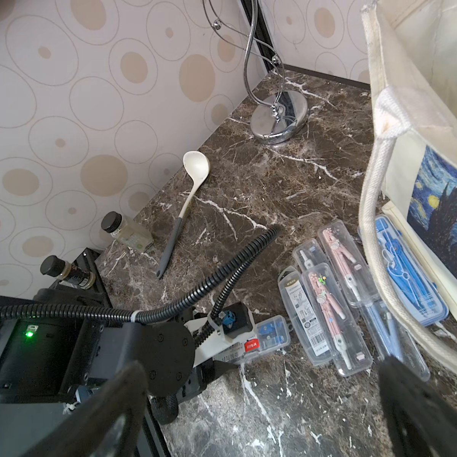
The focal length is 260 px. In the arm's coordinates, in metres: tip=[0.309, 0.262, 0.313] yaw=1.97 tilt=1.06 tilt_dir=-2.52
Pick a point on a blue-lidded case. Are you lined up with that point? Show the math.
Blue-lidded case: pixel (418, 294)
Going straight down, the gripper lands at: (347, 391)
Error right in the image ≈ 0.109 m
Error up in the image ≈ 0.103 m
Image right, in the arm's axes = (cos(yaw), sin(yaw)) = (cos(1.97), sin(1.97)) = (-0.389, 0.921)
Image up, in the arm's axes = (-sin(yaw), cos(yaw)) = (-0.921, -0.389)
Move = error right * image right + error up * image up = 0.109 * (-0.389, 0.921) + 0.103 * (-0.921, -0.389) = (-0.137, 0.060) m
Goal = tip + move = (0.309, 0.262) + (-0.137, 0.060) = (0.172, 0.322) m
Length of the move = sqrt((-0.137)^2 + 0.060^2) = 0.150 m
Lined up (within 0.02 m)? 0.150 >= 0.02, so no
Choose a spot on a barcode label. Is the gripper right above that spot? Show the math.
Barcode label: pixel (309, 319)
Going straight down, the gripper lands at: (347, 391)
Error right in the image ≈ -0.039 m
Error up in the image ≈ 0.084 m
Image right, in the arm's axes = (cos(yaw), sin(yaw)) = (cos(1.97), sin(1.97)) = (-0.389, 0.921)
Image up, in the arm's axes = (-sin(yaw), cos(yaw)) = (-0.921, -0.389)
Move = error right * image right + error up * image up = -0.039 * (-0.389, 0.921) + 0.084 * (-0.921, -0.389) = (-0.062, -0.069) m
Goal = tip + move = (0.309, 0.262) + (-0.062, -0.069) = (0.247, 0.193) m
Length of the move = sqrt((-0.062)^2 + (-0.069)^2) = 0.093 m
Lined up (within 0.02 m)? 0.093 >= 0.02, so no
